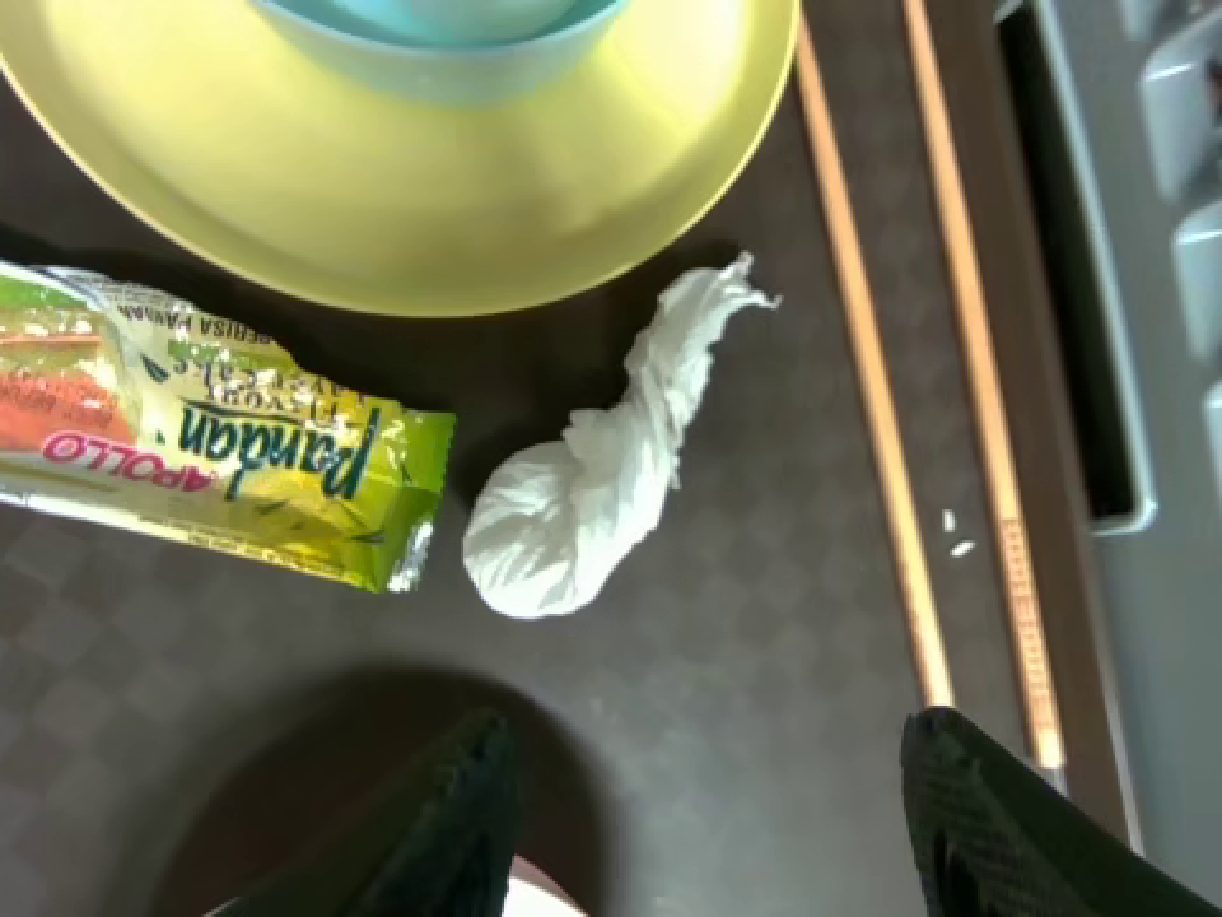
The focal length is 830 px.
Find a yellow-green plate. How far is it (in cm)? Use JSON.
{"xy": [393, 177], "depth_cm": 20.1}
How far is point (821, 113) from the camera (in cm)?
23.1
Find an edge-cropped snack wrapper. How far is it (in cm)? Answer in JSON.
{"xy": [164, 419], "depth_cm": 18.2}
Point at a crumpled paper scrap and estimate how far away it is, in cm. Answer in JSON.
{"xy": [584, 485], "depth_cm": 19.0}
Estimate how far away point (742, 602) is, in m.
0.22
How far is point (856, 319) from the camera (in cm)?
23.1
